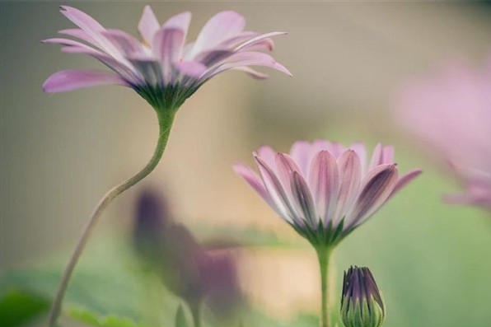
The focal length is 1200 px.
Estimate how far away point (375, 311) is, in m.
0.296
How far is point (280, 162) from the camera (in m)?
0.290
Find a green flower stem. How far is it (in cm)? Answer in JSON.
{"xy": [104, 204], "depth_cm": 27.6}
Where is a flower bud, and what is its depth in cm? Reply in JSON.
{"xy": [361, 304], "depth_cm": 29.5}
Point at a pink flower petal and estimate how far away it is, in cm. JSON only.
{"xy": [249, 63], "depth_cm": 27.9}
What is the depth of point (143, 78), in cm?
29.3
